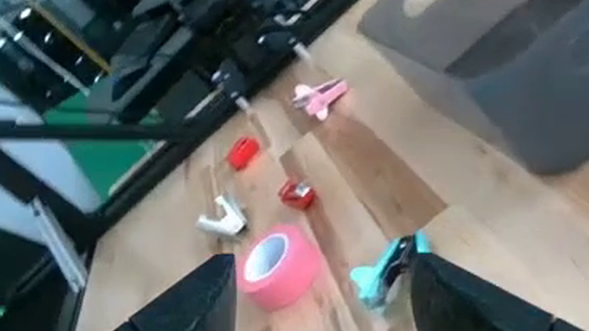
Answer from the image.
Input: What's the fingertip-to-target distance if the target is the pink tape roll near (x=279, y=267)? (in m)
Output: The gap between the jaw tips and the pink tape roll near (x=279, y=267) is about 0.252 m.
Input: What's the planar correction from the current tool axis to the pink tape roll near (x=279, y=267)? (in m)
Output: The sideways and vertical offset from the gripper's axis to the pink tape roll near (x=279, y=267) is 0.014 m to the left and 0.124 m down.
